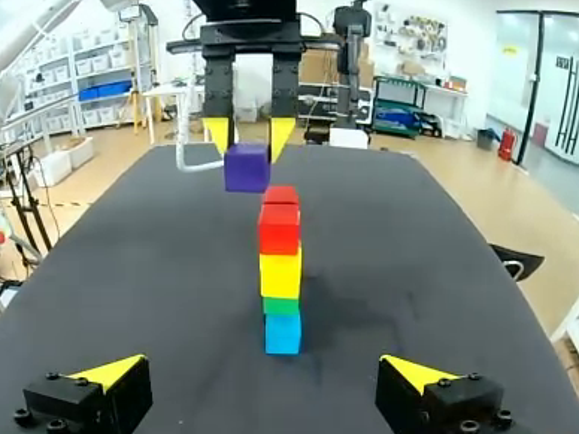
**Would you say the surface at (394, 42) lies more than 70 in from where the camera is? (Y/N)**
Y.

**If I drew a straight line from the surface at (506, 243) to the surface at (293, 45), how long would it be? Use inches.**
About 89.4 in.

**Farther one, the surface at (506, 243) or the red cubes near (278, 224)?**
The surface at (506, 243).

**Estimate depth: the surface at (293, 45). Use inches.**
About 8.4 in.

